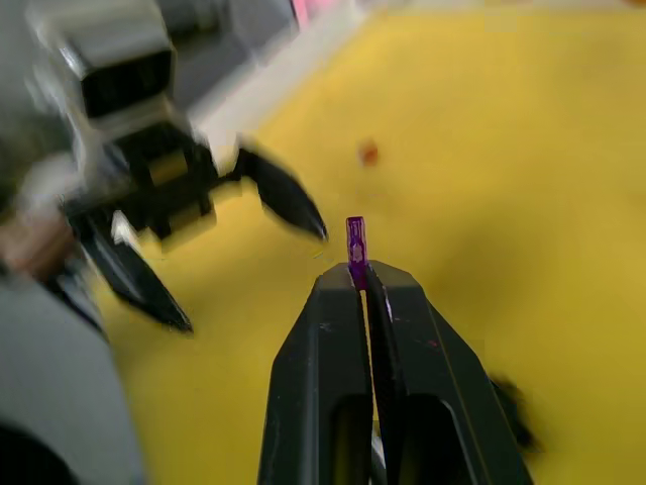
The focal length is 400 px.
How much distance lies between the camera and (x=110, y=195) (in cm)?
18.8

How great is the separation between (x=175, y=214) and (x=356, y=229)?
0.481 feet

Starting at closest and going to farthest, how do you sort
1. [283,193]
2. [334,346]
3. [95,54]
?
[334,346] < [95,54] < [283,193]

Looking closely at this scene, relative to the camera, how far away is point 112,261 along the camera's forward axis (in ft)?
0.576

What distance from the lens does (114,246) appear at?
0.596ft

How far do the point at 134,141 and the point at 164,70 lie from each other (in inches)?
1.47

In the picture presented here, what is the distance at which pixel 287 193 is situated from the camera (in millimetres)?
209

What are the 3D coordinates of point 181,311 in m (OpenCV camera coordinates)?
(-0.058, 0.030, 0.164)

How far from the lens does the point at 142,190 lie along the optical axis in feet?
0.644

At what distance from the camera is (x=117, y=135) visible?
18.8cm

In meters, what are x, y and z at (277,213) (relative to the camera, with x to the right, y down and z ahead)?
(-0.025, -0.014, 0.217)

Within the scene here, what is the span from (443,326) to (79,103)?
17.6cm

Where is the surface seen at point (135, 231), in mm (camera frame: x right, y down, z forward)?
(-98, -4, 207)

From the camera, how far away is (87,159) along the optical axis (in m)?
0.201

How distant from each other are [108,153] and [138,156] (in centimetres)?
1.5

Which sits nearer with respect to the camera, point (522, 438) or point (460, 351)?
point (460, 351)

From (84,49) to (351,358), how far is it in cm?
16.1

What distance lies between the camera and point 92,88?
0.160 meters

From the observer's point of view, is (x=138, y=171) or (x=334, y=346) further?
(x=138, y=171)

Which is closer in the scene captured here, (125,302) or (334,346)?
(334,346)

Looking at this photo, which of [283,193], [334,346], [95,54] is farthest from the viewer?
[283,193]

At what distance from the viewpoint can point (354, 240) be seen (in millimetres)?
98

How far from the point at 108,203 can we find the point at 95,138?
32 mm
